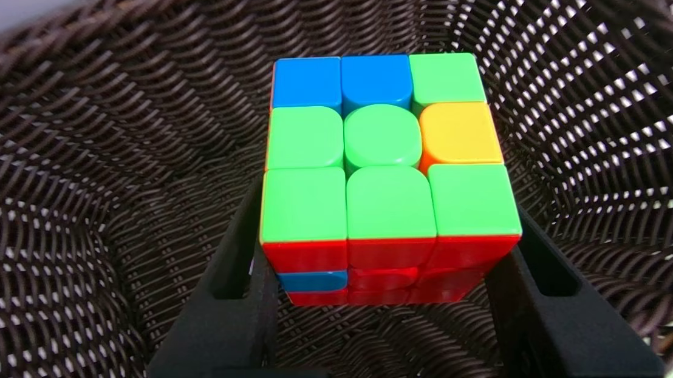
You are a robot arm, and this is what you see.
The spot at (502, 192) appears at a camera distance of 94 mm.
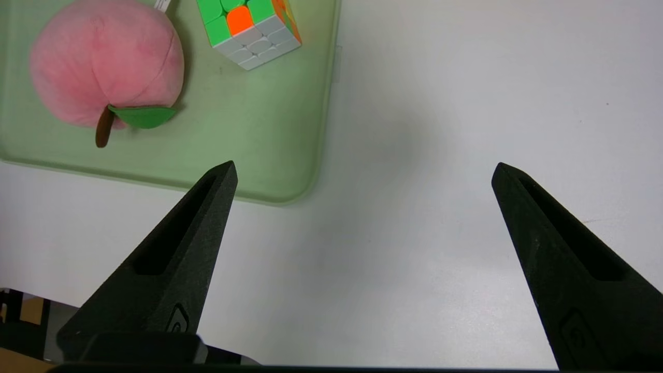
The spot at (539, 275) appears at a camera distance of 89 mm.
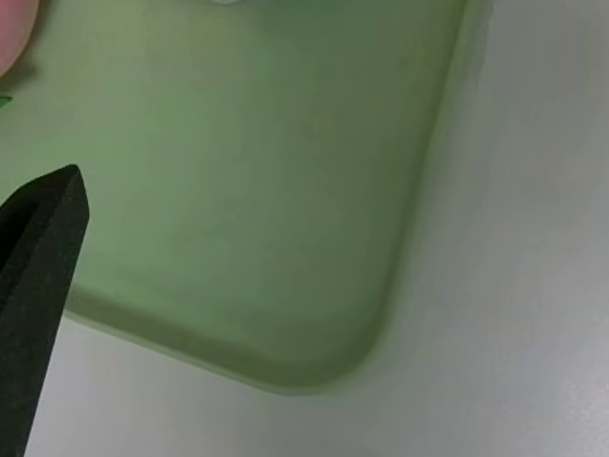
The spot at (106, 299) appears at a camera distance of 288 mm.
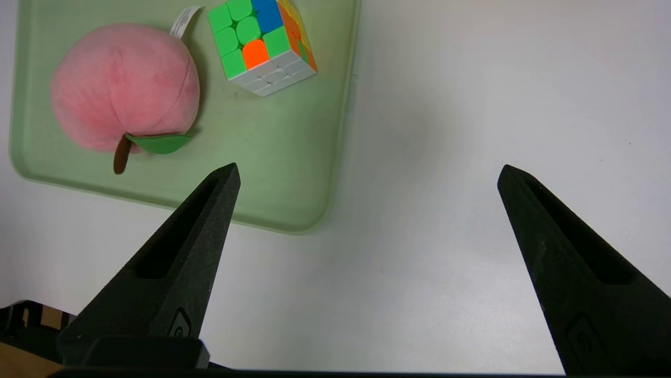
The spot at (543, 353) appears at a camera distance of 249 mm.
